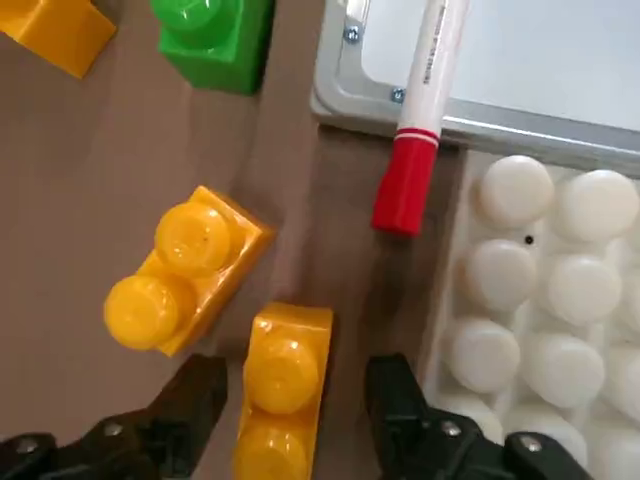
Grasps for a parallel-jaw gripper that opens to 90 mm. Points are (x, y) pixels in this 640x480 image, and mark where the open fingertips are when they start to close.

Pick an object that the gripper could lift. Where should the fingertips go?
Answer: [[147, 232], [248, 307]]

